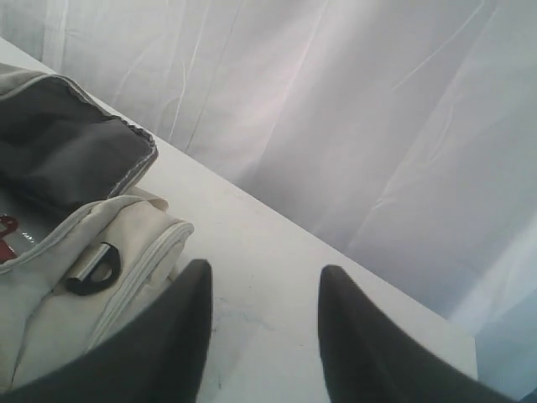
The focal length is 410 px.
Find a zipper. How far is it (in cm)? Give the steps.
Location: (170, 237)
Endpoints: (91, 335), (183, 222)
Size in the image = sqrt((183 - 91)^2 + (335 - 222)^2) = 146 px
Physical size ≈ 12.9 cm
Depth = focal length * physical size / size in the image = 410 * 12.9 / 146 = 36.2 cm
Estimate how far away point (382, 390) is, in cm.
6.5
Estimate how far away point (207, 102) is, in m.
0.842
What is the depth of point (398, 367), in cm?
7.0
